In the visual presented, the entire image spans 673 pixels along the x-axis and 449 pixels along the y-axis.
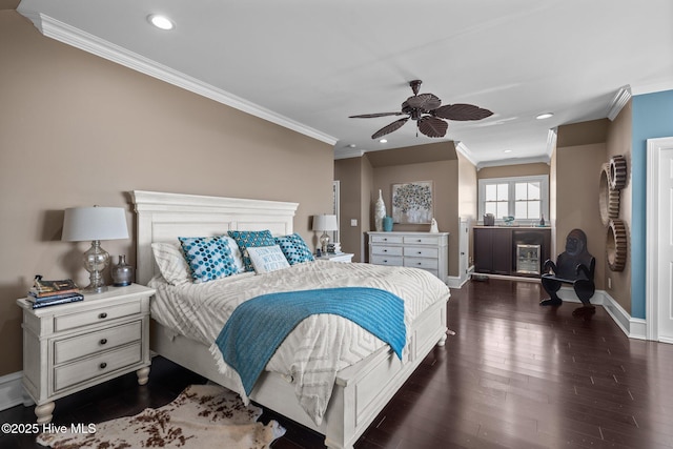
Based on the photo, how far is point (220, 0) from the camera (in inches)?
79.1

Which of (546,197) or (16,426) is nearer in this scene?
(16,426)

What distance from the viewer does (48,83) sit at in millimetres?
2285

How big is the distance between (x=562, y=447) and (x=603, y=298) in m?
3.79

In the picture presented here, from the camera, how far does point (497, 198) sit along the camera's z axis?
7414 millimetres

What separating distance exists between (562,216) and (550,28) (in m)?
3.43

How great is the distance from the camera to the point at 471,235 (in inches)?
279

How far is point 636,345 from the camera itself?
308cm

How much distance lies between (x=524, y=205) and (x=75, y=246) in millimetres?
7874

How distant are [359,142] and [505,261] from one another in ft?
13.3

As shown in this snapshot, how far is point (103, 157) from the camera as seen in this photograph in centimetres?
255

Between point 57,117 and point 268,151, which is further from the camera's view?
point 268,151

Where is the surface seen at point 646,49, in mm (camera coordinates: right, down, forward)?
(2540, -1431, 2576)

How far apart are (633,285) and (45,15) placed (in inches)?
224

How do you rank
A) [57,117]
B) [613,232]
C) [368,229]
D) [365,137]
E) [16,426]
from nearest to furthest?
[16,426] → [57,117] → [613,232] → [365,137] → [368,229]

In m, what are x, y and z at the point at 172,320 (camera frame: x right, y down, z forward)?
(-1.19, 0.70, 2.29)

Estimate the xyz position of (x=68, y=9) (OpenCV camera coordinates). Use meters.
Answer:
(-1.79, -1.44, 2.11)

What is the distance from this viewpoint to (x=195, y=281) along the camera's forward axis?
2.54 m

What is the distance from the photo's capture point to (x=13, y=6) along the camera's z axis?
2080 mm

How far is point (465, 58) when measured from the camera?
8.93 feet

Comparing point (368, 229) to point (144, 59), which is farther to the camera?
point (368, 229)

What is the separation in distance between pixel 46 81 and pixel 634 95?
5.33 metres

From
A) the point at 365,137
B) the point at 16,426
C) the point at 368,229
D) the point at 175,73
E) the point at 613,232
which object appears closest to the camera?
the point at 16,426
